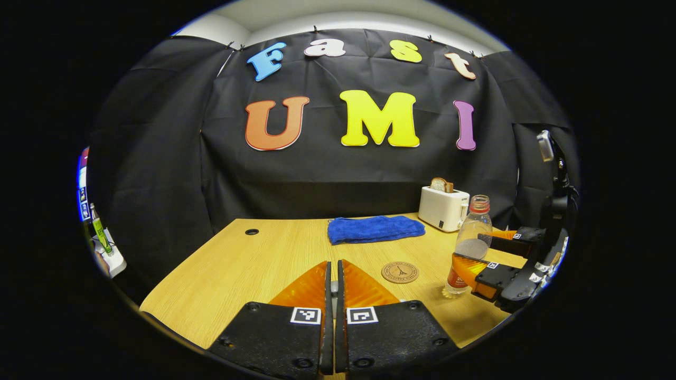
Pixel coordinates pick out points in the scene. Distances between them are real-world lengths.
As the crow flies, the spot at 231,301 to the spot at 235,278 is 3 inches.
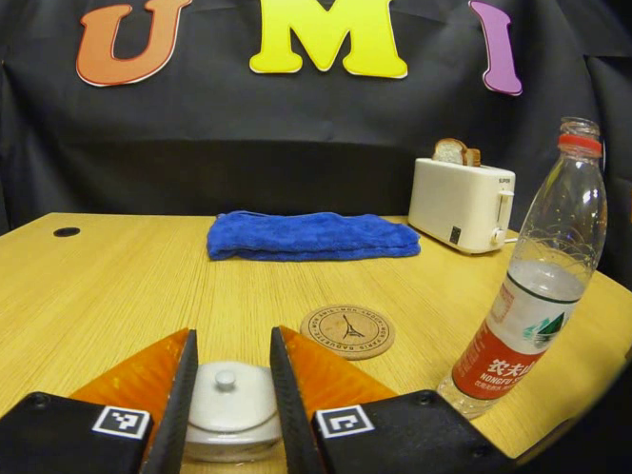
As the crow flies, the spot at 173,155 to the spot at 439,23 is 29 inches.
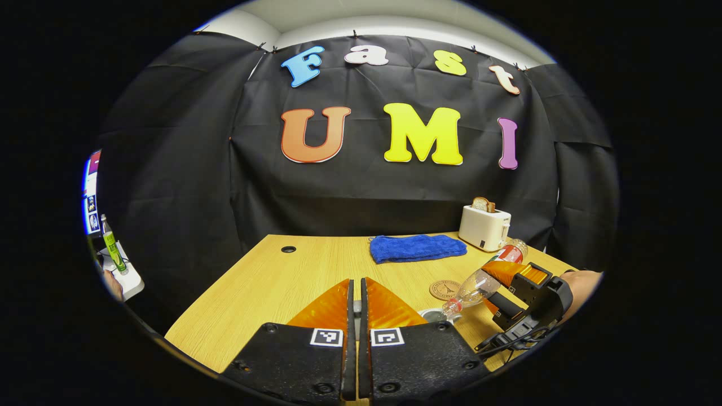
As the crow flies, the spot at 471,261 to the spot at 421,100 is 29 inches.
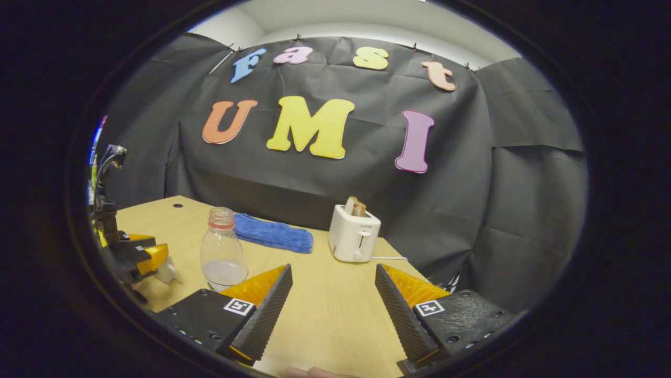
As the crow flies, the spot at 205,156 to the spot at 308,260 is 34 inches.
